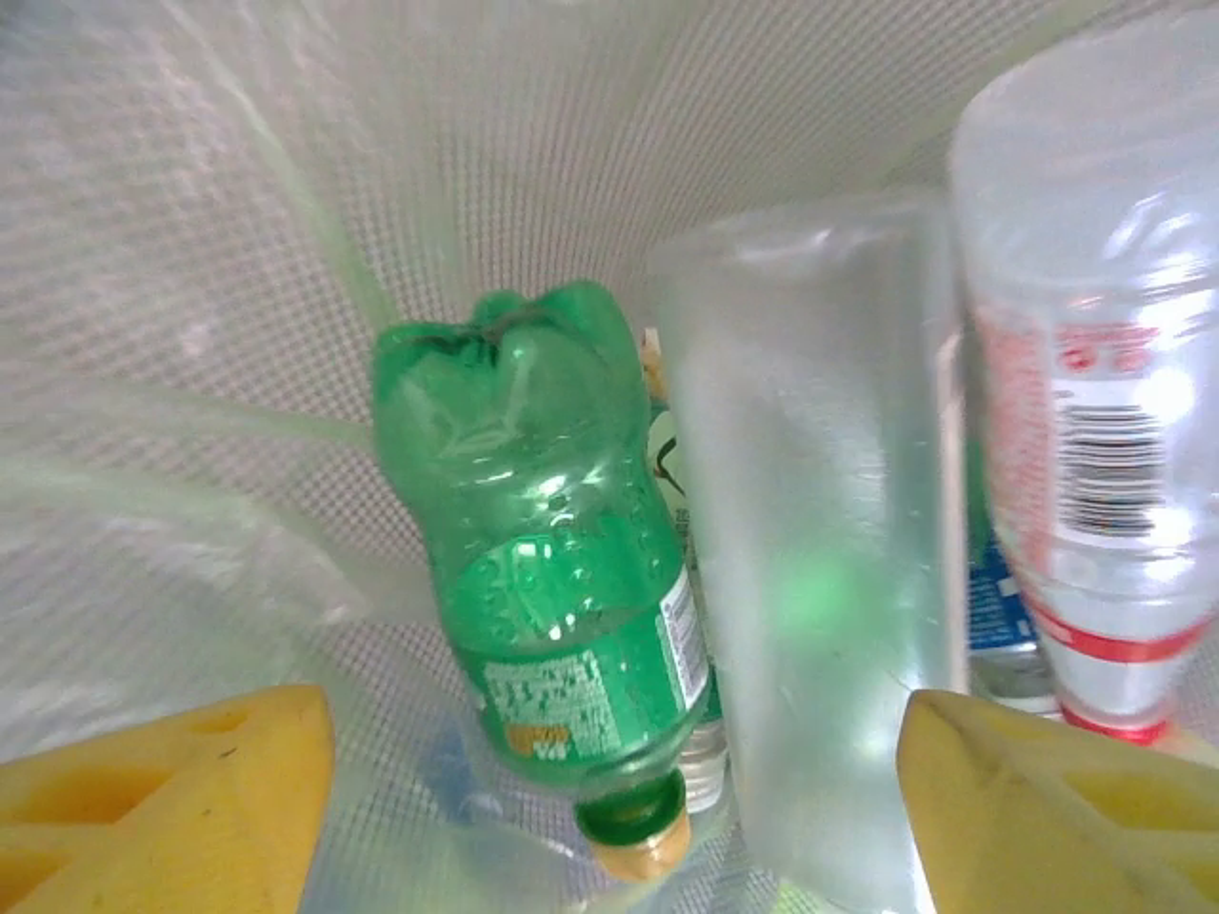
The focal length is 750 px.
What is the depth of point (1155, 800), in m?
0.070
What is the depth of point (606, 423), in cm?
15.5
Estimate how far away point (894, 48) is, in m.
0.156
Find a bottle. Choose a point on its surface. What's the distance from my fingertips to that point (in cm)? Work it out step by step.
Where the fingertips would meet: pixel (616, 724), depth ~ 9.4 cm
Bottle: pixel (509, 414), depth ~ 14.9 cm
Forward = object depth - fingertip depth = 14.9 - 9.4 = 5.5 cm
Right of the fingertips ~ -2.1 cm
Down from the fingertips ~ -4.2 cm
Total distance = sqrt(forward**2 + right**2 + down**2) = sqrt(5.5**2 + (-2.1)**2 + (-4.2)**2) = 7.2 cm
